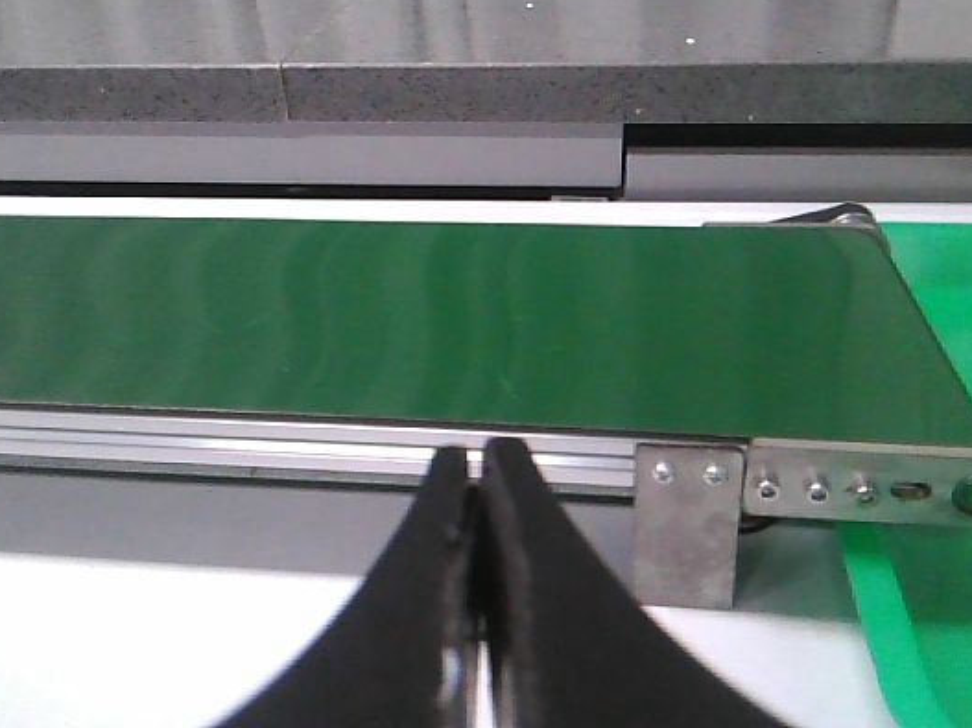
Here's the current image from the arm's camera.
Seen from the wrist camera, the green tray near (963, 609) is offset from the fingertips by 0.162 metres to the right.
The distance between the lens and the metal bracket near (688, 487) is 0.294 metres.
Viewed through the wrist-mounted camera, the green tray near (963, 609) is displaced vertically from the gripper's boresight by 0.146 metres down.
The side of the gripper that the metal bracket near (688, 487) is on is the right.
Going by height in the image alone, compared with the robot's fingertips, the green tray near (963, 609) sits lower.
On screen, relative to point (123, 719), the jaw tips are higher.
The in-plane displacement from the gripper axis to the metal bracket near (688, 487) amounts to 0.066 metres to the right and 0.100 metres down.
